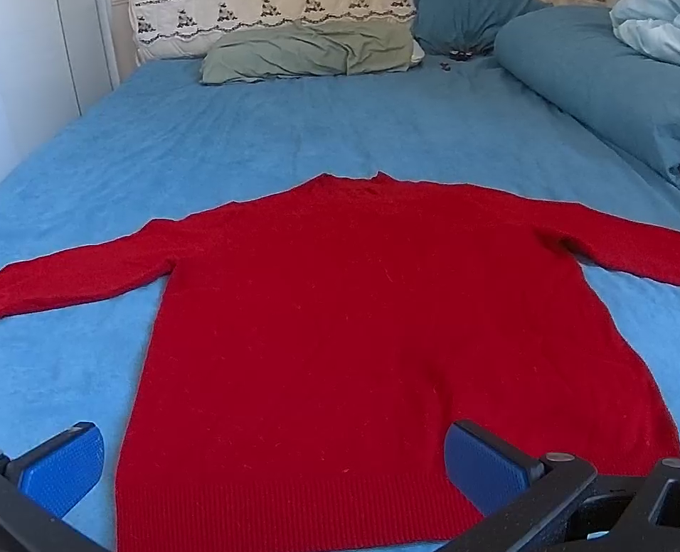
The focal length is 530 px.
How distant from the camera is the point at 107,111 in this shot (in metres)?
1.239

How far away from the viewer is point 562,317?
0.486 m

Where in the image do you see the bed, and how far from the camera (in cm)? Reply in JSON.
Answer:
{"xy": [208, 146], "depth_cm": 96.1}

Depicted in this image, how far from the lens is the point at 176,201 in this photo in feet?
2.463

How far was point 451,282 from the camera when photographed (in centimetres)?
53.8

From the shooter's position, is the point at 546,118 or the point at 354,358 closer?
the point at 354,358

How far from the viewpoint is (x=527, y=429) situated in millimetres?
375

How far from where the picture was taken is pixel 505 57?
51.99 inches

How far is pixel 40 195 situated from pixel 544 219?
2.601ft

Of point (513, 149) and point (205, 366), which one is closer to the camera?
point (205, 366)

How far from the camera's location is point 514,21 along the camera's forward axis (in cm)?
126.1

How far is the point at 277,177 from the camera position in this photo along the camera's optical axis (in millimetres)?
810

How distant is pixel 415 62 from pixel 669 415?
133.7cm

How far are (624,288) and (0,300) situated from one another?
0.717 m

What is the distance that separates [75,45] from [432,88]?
123.2 centimetres

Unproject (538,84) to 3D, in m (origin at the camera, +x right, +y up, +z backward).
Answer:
(0.487, 0.462, -1.153)

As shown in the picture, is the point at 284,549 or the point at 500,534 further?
the point at 284,549

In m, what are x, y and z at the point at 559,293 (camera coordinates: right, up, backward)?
(0.230, -0.015, -0.520)
